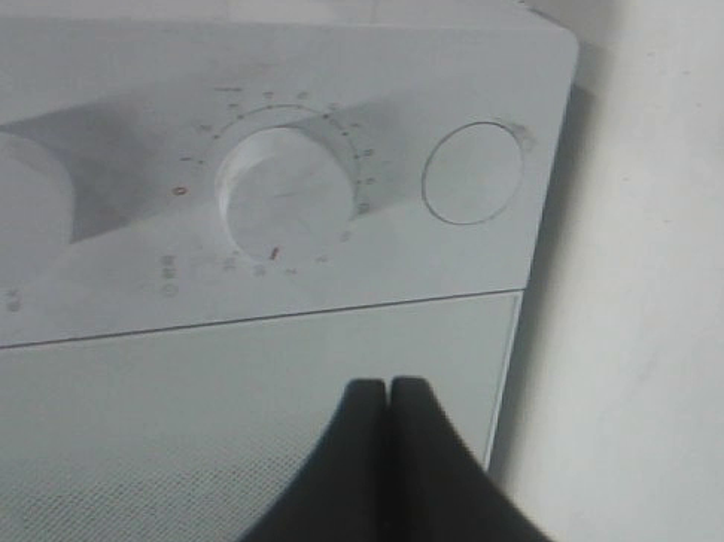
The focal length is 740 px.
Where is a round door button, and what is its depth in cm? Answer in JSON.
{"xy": [471, 174], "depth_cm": 23.6}
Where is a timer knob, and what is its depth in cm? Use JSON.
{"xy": [289, 195], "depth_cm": 20.2}
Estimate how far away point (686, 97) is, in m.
0.211
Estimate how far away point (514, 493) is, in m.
0.317
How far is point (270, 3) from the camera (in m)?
0.218
